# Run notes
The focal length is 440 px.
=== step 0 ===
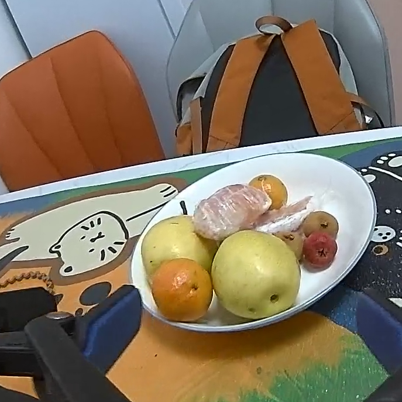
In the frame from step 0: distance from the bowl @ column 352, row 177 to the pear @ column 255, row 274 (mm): 134
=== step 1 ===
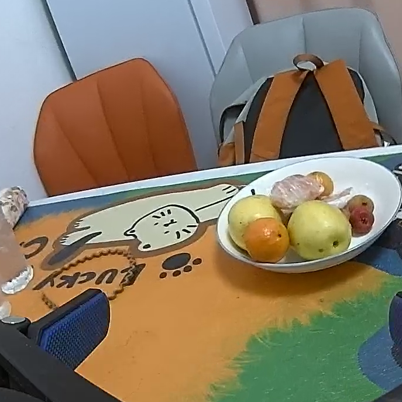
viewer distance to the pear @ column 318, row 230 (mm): 386
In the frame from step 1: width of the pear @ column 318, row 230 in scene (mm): 56
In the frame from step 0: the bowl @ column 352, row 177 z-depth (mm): 354
